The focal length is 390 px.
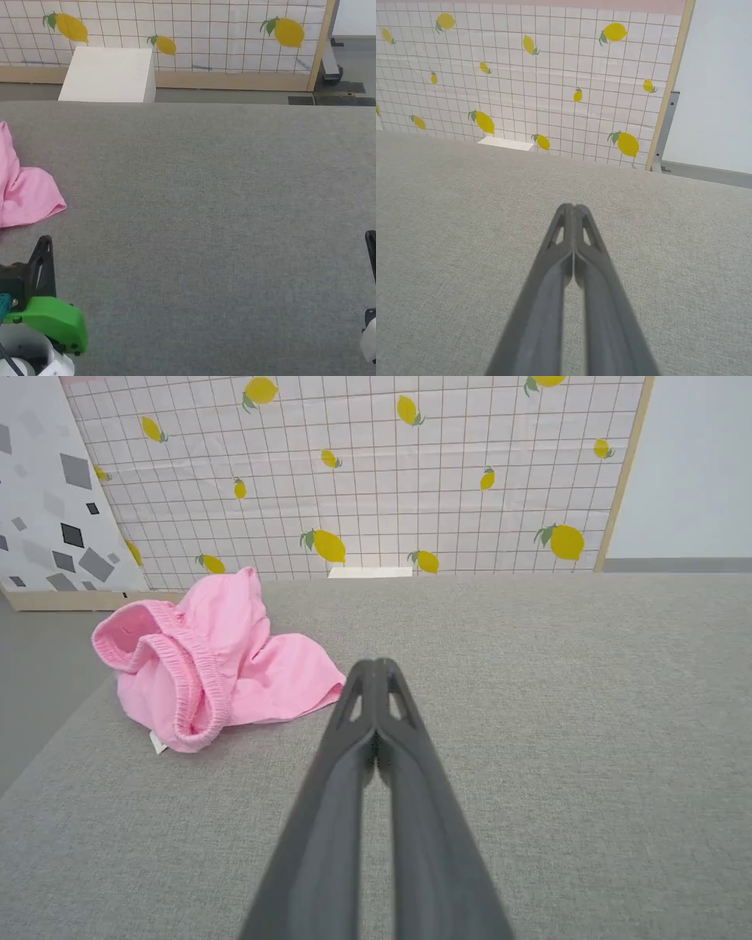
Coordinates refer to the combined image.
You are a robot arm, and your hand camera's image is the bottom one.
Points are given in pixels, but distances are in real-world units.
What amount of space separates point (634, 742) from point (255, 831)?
259mm

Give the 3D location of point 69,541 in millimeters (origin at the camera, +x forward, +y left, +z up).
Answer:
(1040, 893, 341)

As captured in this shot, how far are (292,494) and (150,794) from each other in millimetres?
823

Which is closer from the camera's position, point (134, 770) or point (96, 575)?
point (134, 770)

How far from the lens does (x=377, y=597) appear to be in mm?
452

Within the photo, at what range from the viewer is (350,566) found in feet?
3.365

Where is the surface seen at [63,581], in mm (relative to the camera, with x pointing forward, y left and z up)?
(1134, 987, 244)

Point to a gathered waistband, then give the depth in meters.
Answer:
(194, 680), 0.274 meters

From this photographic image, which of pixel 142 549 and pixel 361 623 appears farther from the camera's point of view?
pixel 142 549

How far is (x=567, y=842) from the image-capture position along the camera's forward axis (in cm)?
22.3

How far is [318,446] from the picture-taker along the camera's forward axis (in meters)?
0.843

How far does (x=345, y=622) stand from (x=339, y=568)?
2.161ft

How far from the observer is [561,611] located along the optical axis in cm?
39.9

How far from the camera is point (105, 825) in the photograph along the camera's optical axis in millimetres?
251

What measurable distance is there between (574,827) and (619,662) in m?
0.165

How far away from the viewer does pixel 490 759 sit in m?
0.264

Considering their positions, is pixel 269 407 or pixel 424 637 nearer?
pixel 424 637

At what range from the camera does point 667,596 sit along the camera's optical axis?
42.1cm
